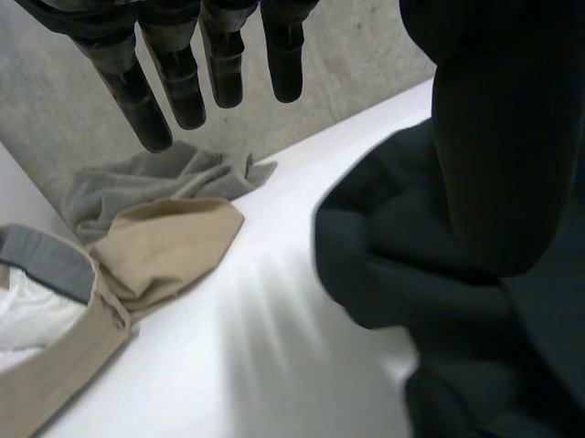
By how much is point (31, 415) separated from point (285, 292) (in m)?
0.200

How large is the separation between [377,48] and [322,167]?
13.31 inches

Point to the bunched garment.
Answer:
[411,265]

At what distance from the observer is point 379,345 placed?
218mm

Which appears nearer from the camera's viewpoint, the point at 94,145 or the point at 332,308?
the point at 332,308

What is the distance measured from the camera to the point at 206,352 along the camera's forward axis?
0.274m

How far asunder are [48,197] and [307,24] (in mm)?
574

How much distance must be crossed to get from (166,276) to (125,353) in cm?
7.5

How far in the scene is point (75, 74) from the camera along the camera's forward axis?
598 mm

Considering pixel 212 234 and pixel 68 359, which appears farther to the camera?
pixel 212 234

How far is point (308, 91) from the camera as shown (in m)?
0.701

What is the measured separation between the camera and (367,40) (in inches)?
27.30

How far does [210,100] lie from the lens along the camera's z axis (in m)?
0.662

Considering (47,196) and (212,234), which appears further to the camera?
(47,196)

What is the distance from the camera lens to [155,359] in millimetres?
292

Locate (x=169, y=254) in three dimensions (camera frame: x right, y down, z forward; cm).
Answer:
(-12.2, 3.2, 35.3)

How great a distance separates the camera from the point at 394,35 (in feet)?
2.304

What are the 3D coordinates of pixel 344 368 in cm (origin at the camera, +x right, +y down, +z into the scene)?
(3.0, 8.7, 21.3)
